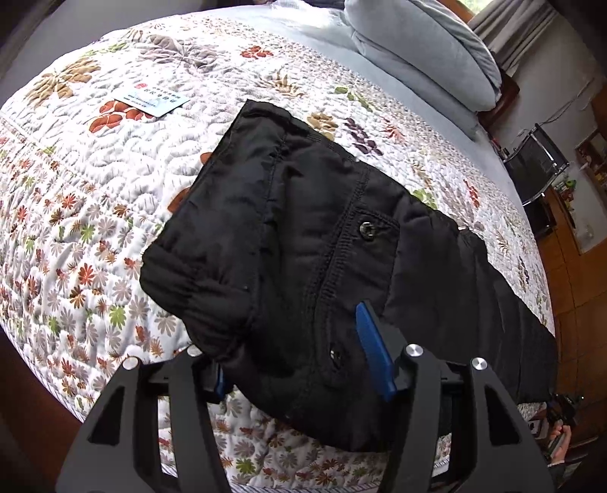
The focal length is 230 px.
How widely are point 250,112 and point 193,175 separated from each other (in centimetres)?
6.6

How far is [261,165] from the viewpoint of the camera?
0.461 ft

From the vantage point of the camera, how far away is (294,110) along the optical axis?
0.270 m

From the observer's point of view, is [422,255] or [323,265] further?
[422,255]

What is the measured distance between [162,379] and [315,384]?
0.071 m

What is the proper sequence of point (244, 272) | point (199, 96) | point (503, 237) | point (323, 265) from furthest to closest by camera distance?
1. point (503, 237)
2. point (199, 96)
3. point (323, 265)
4. point (244, 272)

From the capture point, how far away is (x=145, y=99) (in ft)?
0.529

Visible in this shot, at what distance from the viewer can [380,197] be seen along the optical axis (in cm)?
16.5

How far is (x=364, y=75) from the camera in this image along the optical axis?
0.527m

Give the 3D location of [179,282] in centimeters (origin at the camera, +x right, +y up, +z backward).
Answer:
(-6.0, -1.6, -10.0)

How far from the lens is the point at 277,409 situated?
0.095 metres

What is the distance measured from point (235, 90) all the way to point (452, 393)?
1.110ft

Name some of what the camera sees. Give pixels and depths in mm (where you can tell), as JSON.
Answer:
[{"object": "grey pillows", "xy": [417, 49]}, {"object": "white card", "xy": [152, 101], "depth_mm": 164}, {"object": "bed", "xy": [76, 212]}, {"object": "black pants", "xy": [304, 246], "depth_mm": 131}]

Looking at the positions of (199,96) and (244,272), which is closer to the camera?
(244,272)

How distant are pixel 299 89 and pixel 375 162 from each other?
0.578 feet

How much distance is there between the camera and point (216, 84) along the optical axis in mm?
225

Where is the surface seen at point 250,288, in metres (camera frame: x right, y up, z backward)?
(-0.024, -0.018, -0.104)

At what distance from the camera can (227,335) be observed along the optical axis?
0.094 m
